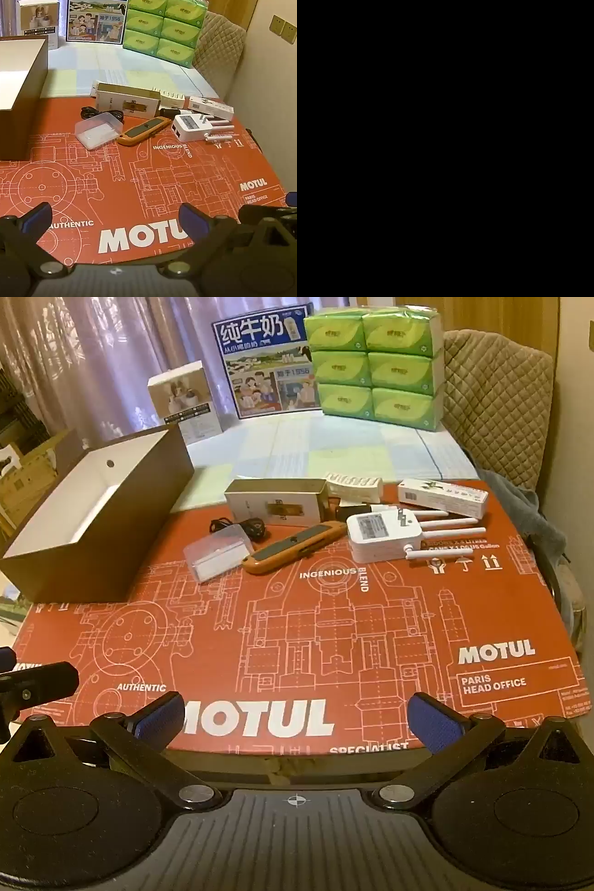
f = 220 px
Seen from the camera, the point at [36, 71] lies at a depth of 0.407 meters.
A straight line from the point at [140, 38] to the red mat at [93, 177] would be 0.582 meters long.
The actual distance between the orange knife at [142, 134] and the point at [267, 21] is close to 1.002 meters.
